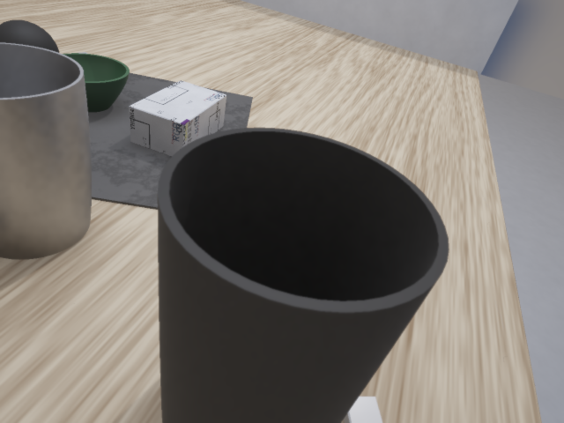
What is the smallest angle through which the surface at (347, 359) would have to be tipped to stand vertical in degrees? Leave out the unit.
0

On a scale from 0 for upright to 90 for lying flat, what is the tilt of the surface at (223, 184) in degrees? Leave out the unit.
0

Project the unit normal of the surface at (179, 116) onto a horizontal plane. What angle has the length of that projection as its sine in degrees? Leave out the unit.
1

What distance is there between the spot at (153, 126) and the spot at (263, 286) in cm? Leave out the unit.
31.9

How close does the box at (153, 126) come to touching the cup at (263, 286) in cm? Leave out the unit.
19.9

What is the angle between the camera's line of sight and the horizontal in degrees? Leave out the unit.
37

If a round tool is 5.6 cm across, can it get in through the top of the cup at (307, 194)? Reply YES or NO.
YES

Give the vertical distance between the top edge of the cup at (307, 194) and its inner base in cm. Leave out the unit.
13.8

